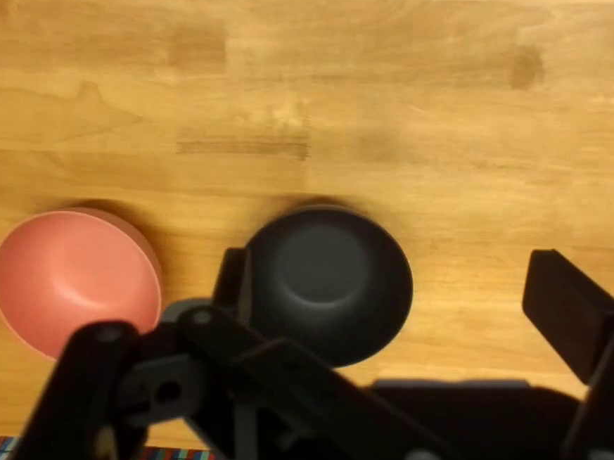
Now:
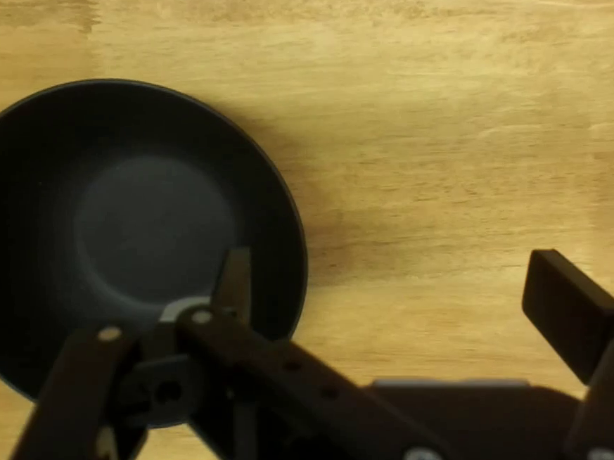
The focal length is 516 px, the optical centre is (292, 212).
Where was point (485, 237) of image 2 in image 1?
[505, 284]
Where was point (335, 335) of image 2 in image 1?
[412, 328]
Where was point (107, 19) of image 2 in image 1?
[314, 155]
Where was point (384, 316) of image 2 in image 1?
[442, 320]
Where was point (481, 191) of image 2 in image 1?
[506, 260]
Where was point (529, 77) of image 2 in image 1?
[540, 203]
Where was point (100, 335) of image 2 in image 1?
on the gripper
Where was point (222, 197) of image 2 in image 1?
[361, 250]
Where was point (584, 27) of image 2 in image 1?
[575, 180]
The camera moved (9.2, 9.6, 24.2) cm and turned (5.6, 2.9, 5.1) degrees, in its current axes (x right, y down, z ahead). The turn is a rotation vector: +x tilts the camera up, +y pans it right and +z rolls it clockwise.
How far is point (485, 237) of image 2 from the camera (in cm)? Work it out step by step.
In image 1: (505, 284)
Lens distortion: small
Corrected for the turn = (505, 284) rotated by (-5.6, -2.9, -5.1) degrees = (486, 316)
Disparity in y = 316 - 237 = 79 px
Pixels from centre = 316 - 212 = 104 px
Depth = (focal length * move down - pixels from centre * move ahead) / disparity = (516 * 9.6 - 104 * 24.2) / 79 = (4953.6 - 2516.8) / 79 = 2436.8 / 79 = 30.8 cm
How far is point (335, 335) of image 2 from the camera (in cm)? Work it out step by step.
In image 1: (412, 328)
Lens distortion: small
Corrected for the turn = (412, 328) rotated by (-5.6, -2.9, -5.1) degrees = (400, 370)
Disparity in x = 400 - 335 = 65 px
Pixels from centre = 400 - 292 = 108 px
Depth = (focal length * move right - pixels from centre * move ahead) / disparity = (516 * 9.2 - 108 * 24.2) / 65 = (4747.2 - 2613.6) / 65 = 2133.6 / 65 = 32.8 cm
